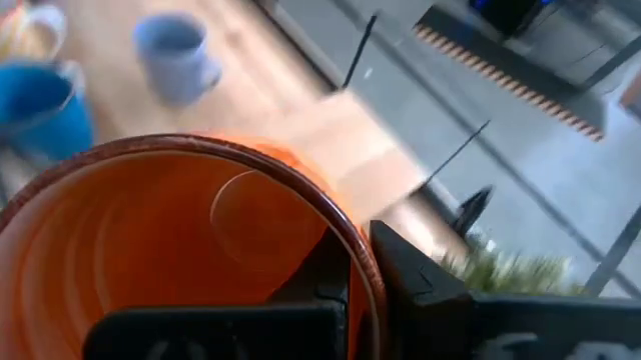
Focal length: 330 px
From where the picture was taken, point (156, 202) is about 138 mm away.
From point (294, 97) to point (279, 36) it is 156 mm.
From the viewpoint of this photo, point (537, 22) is 2448 mm away.
